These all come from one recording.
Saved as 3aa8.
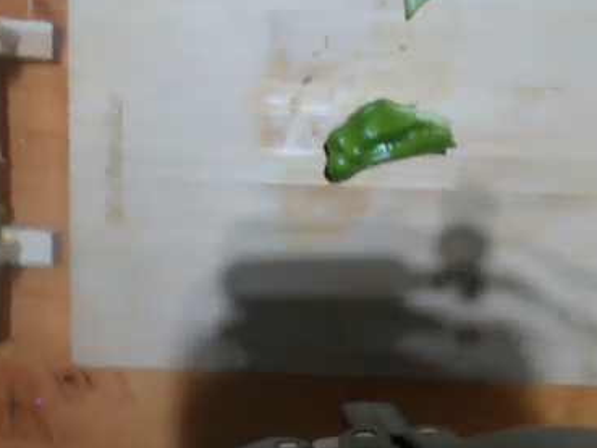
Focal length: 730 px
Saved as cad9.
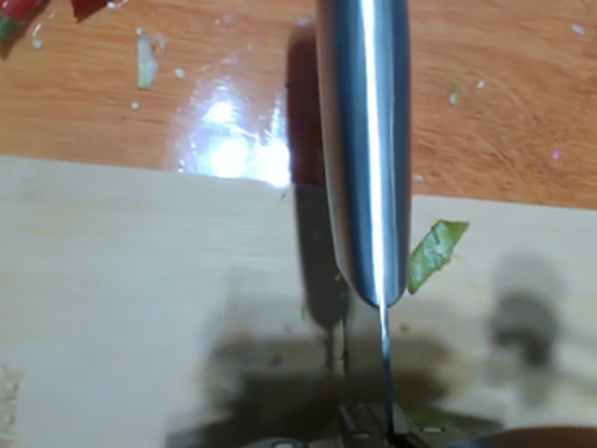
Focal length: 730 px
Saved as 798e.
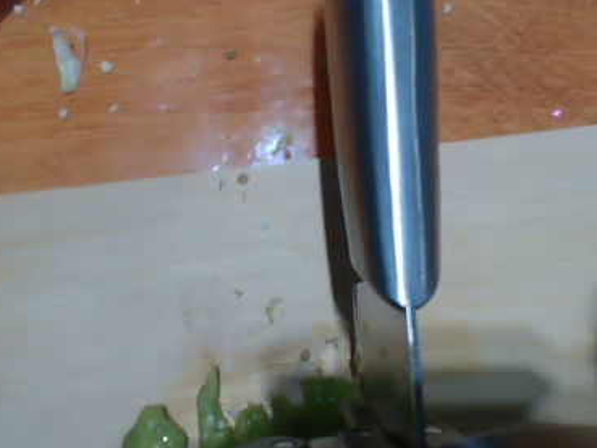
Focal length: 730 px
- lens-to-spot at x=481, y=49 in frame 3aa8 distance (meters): 0.414
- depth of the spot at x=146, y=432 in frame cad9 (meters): 0.292
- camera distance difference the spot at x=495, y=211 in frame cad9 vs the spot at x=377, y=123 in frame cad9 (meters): 0.136
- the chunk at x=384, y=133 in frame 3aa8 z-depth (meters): 0.396
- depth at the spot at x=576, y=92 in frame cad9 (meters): 0.331
